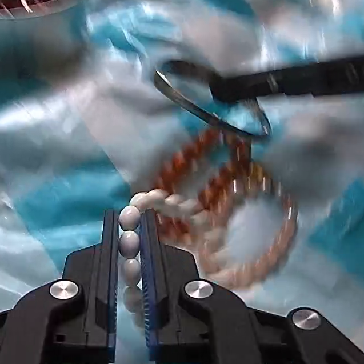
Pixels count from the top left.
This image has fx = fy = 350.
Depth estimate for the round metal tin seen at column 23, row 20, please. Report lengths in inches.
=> about 7.1in
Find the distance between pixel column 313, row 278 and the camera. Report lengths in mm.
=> about 171mm
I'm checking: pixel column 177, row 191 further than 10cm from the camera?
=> yep
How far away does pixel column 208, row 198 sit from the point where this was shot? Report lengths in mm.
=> about 193mm
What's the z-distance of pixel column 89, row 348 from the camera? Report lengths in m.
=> about 0.065m
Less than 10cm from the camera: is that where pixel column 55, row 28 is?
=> nope
